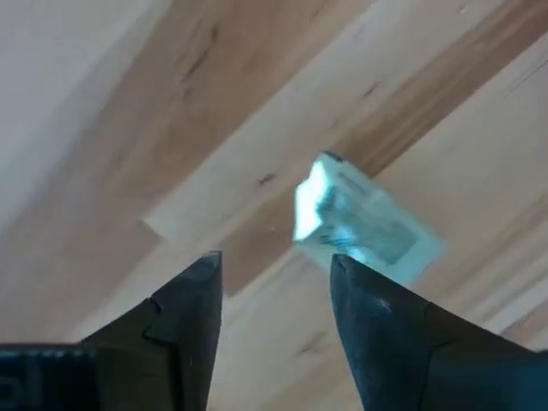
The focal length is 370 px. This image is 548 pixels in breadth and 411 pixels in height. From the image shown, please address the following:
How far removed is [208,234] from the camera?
0.424 feet

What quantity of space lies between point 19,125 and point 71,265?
50mm

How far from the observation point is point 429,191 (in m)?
0.135

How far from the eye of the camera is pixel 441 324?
0.222ft

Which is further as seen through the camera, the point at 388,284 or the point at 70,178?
the point at 70,178

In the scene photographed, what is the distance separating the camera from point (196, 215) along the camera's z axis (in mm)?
127

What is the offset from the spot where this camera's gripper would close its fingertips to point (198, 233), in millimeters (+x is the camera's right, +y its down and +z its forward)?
(-29, -10, 19)

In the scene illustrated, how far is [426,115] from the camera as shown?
0.127 meters

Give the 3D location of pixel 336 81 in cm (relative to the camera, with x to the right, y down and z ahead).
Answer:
(2.0, -3.9, 12.0)

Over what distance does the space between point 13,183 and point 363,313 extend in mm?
116

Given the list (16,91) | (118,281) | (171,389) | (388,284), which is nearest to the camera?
(171,389)

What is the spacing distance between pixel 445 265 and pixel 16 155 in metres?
0.156

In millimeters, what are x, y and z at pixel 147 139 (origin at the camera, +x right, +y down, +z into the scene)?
(-41, -21, 117)

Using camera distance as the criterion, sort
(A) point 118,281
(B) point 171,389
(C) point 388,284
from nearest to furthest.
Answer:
(B) point 171,389 → (C) point 388,284 → (A) point 118,281

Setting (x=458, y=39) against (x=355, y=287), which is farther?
(x=458, y=39)

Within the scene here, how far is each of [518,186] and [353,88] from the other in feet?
0.235

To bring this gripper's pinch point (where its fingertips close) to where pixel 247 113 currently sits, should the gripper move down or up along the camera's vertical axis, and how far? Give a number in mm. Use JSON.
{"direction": "up", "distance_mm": 50}

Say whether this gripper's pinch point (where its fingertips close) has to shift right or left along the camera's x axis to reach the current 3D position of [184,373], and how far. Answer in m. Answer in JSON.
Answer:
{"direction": "left", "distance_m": 0.018}

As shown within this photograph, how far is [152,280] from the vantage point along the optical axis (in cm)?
13.2

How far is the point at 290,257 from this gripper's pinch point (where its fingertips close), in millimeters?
26

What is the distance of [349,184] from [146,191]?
67 mm

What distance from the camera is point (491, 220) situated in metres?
0.141

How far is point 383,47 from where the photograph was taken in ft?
0.389

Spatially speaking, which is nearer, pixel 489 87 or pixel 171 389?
pixel 171 389

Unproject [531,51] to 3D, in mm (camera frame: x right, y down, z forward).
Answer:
(83, -50, 125)

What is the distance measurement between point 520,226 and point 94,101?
0.156m

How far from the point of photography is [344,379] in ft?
0.508
